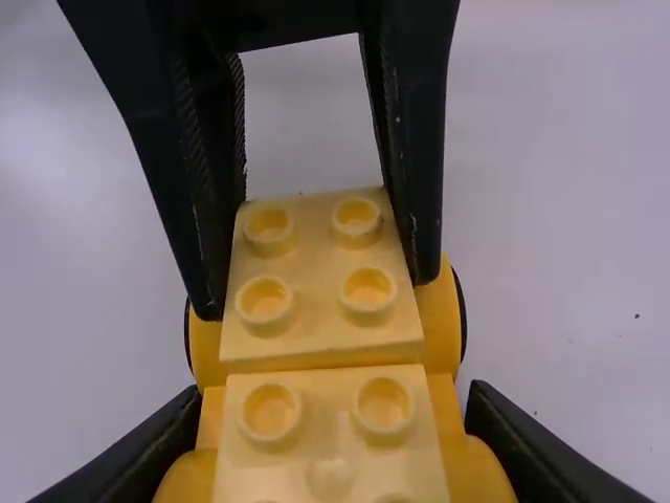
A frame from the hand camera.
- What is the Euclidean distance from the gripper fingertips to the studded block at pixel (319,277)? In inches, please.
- roughly 1.6 in
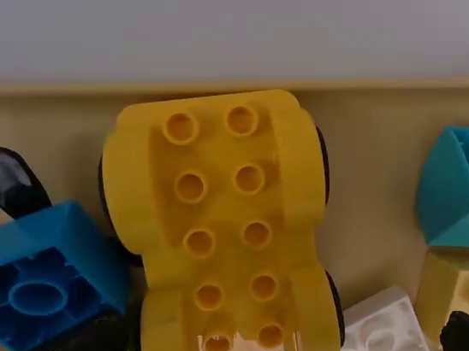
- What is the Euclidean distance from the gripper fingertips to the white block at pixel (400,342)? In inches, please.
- roughly 2.4 in
